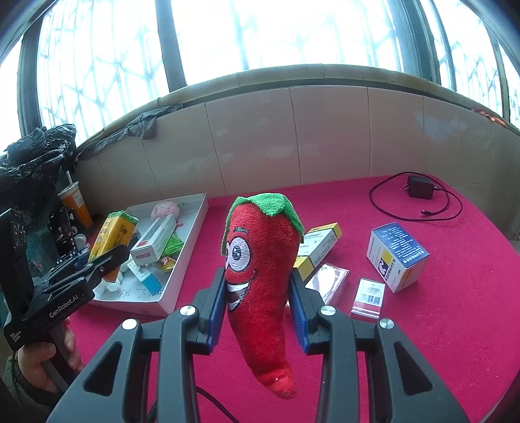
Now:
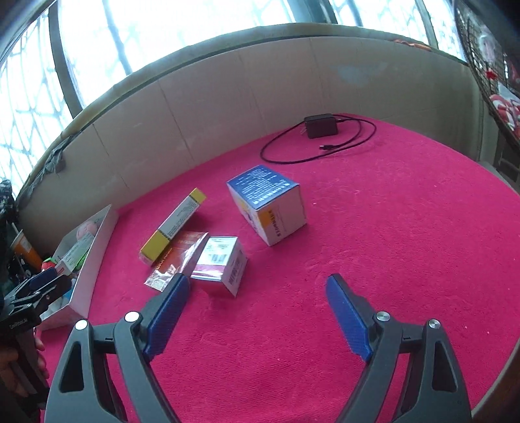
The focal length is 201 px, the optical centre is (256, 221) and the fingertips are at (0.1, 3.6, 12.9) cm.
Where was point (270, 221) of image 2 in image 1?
[405, 277]
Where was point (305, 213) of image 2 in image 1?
[420, 273]
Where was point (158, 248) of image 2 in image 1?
[305, 273]
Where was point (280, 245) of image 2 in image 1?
[400, 294]
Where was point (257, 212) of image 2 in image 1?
[405, 270]
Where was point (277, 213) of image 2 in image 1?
[411, 272]
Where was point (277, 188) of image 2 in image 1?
[417, 253]
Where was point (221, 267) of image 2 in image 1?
[377, 308]
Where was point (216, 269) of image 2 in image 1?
[373, 309]
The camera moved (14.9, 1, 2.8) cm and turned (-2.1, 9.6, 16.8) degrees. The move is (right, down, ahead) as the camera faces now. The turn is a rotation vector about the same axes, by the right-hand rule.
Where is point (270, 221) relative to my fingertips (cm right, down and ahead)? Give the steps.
In image 1: (405, 277)
Lens distortion: too large to triangulate
Depth by eye ~ 19.5 cm
Right of the camera = (x - centre x) * depth / focal length = (270 - 256) * 19.5 / 201 = 1.4 cm
Down from the camera = (y - centre y) * depth / focal length = (221 - 221) * 19.5 / 201 = 0.0 cm
From the fingertips = (right, down, depth) - fingertips = (1.4, 0.0, 19.5) - (0.1, 3.6, 12.9) = (1.3, -3.6, 6.6) cm
Between the fingers? no
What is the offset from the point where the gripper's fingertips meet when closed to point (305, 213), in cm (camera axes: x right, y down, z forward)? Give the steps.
In image 1: (420, 273)
Lens distortion: too large to triangulate
Depth by eye ~ 21.2 cm
Right of the camera = (x - centre x) * depth / focal length = (305 - 256) * 21.2 / 201 = 5.2 cm
Down from the camera = (y - centre y) * depth / focal length = (213 - 221) * 21.2 / 201 = -0.8 cm
From the fingertips = (right, down, depth) - fingertips = (5.2, -0.8, 21.2) - (0.1, 3.6, 12.9) = (5.1, -4.4, 8.3) cm
Between the fingers? no
